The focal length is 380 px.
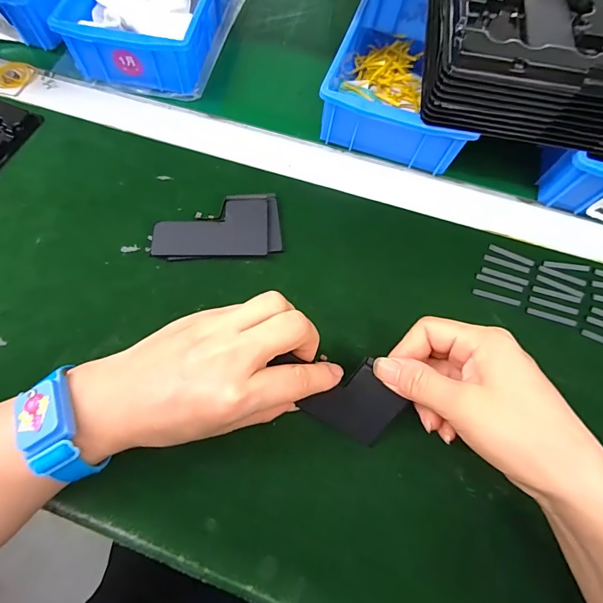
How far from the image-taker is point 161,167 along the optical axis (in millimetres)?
337

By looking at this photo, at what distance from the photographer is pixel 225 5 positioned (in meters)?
0.405

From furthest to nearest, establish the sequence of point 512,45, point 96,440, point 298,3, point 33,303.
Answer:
1. point 298,3
2. point 33,303
3. point 512,45
4. point 96,440

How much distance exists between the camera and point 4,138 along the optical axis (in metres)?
0.320

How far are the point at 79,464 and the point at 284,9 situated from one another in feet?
1.643

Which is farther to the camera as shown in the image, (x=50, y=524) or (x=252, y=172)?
(x=50, y=524)

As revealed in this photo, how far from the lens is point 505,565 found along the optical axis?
0.871 ft

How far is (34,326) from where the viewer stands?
280 mm

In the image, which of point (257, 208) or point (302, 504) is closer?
point (302, 504)

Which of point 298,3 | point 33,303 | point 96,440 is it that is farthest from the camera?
point 298,3

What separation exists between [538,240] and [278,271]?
0.223 meters

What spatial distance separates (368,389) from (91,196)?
283 mm

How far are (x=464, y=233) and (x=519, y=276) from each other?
0.053m

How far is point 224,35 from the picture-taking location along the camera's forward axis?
0.397m

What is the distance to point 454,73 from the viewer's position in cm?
26.0

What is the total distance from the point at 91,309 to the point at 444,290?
280 mm

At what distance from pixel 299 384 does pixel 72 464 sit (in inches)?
5.01

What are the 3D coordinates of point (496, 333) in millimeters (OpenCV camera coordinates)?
(108, 16, 231)

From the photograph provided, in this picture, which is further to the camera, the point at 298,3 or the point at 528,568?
the point at 298,3

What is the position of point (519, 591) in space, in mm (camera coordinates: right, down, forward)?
(127, 169, 262)

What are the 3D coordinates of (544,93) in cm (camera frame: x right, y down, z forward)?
(16.5, -14.5, 26.4)

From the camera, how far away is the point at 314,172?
349mm

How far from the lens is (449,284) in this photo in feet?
1.053
